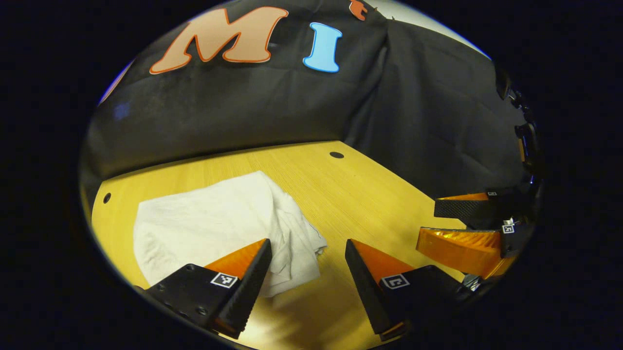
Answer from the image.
Not the pixel distance, the real one: how far is the point at <412, 240> from the point at <409, 228>? (in millimeters) No need to be exact. -> about 35 millimetres
Not the pixel distance, the real one: how far is the point at <316, 139> from the point at <236, 142>? (in millimeters) No need to be exact. -> about 276 millimetres
Not the pixel distance, the real one: how far is the point at <279, 285> from the point at <344, 237>? (in millimeters) No need to be exact. -> about 144 millimetres
If I'm looking through this camera, how far away is the point at <344, 237>? (in millimeters) No need to be exact. -> about 243 millimetres
What's the camera's distance to the point at <244, 284>? (in millimeters) No need to be exact. -> about 63 millimetres
How far away from the viewer does the point at <316, 139> sit? (in millimeters) No need to be exact. -> about 536 millimetres
Give me the range from the camera to the point at <236, 142>. (in millimeters) No need to be exact. -> about 377 millimetres
depth from camera for the point at <412, 240>
(in millimeters) No need to be exact. -> about 247 millimetres
